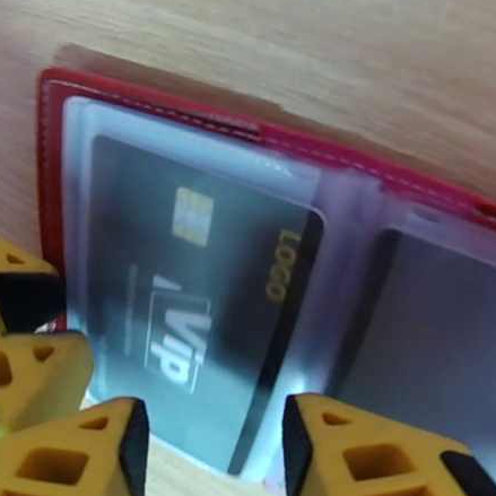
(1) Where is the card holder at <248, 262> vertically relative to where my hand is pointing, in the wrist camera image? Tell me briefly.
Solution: About 0.025 metres up.
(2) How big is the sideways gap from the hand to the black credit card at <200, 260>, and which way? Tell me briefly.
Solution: From here, 0.005 metres to the left.
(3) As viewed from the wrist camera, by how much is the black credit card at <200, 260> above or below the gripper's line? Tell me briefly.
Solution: 0.023 metres up relative to the gripper axis.
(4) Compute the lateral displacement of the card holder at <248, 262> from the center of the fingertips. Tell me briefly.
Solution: Estimate: 0.005 metres to the right.
